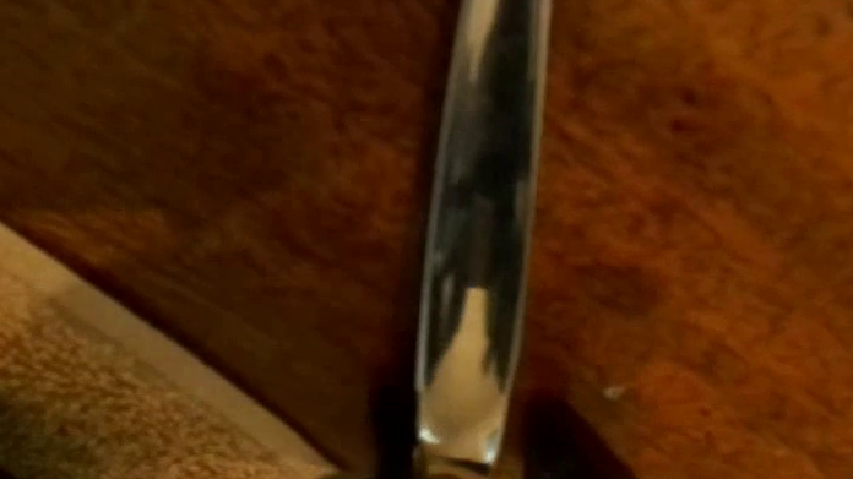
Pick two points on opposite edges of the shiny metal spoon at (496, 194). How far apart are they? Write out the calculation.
True size ≈ 1.5 cm
Endpoints: (433, 189), (533, 198)
Size in the image = √((533 − 433)² + (198 − 189)²) = 100 px
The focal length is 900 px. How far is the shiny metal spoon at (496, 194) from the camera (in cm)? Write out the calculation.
Distance from the camera = focal length × true size ÷ size in the image = 900 × 1.5 ÷ 100 = 13.5 cm
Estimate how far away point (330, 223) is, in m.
0.15
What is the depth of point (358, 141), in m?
0.14
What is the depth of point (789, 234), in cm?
14.5
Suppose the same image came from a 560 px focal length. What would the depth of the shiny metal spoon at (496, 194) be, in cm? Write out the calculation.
Distance from the camera = focal length × true size ÷ size in the image = 560 × 1.5 ÷ 100 = 8.4 cm
